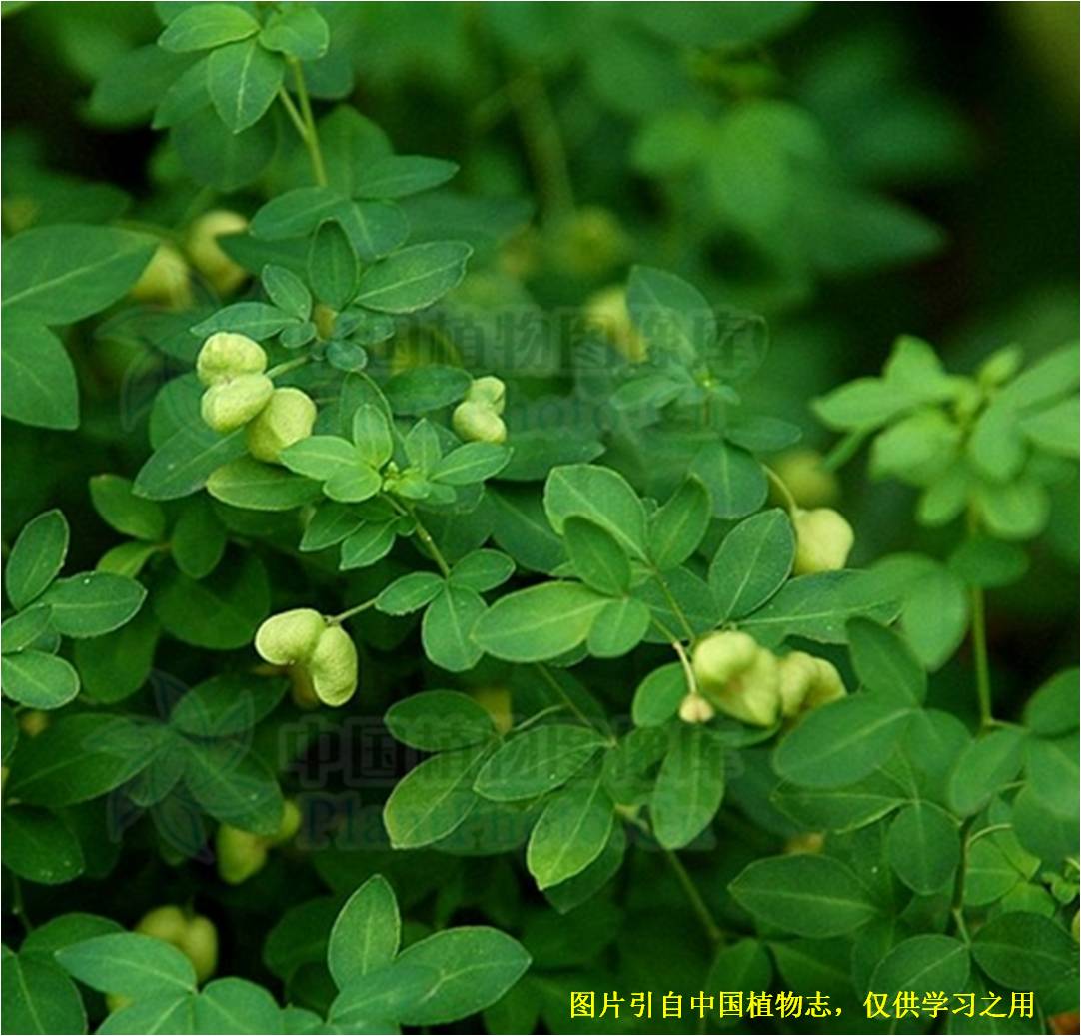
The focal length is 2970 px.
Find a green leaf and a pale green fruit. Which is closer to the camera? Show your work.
Green leaf: at (804, 895), depth ≈ 27.0 cm
Pale green fruit: at (214, 251), depth ≈ 32.0 cm
Depths: 27.0 < 32.0
Closer: green leaf
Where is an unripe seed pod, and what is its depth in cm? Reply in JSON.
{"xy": [333, 666], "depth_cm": 26.3}
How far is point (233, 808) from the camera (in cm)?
28.1
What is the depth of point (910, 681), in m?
0.251
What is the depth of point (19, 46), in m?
0.429
